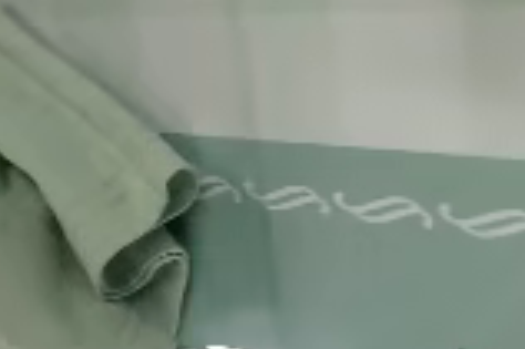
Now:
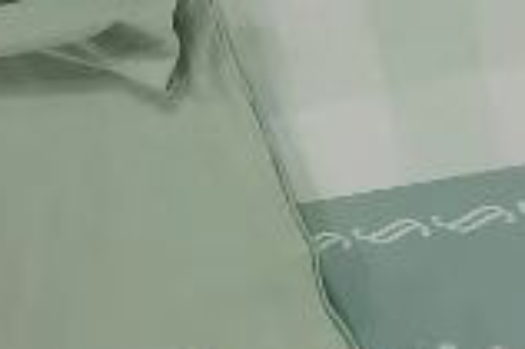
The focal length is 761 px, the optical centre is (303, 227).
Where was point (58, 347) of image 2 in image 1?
[310, 302]
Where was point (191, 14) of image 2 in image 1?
out of view
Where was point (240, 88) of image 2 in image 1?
out of view
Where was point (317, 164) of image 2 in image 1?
out of view
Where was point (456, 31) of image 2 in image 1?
out of view
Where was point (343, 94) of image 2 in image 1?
out of view
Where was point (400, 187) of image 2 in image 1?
out of view
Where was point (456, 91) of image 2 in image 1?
out of view
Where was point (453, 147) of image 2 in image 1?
out of view
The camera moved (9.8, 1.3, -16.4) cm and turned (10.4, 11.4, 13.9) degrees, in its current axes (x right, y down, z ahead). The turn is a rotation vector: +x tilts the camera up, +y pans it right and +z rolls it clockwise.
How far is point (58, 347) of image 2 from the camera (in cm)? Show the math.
Match in image 1: (310, 302)
Lens distortion: small
With the camera's turn undone = (310, 302) rotated by (-10.4, -11.4, -13.9) degrees = (192, 462)
Parallax in x = 192 - 58 = 134 px
Pixels from centre = 192 - 303 = -111 px
Depth = (focal length * move right - pixels from centre * move ahead) / parallax = (761 * 9.8 - (-111) * (-16.4)) / 134 = (7457.8 - 1820.4) / 134 = 5637.4 / 134 = 42.1 cm
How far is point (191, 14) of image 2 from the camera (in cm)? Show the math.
Match in image 1: out of view, so can't triangulate
Depth ~ 33.9 cm
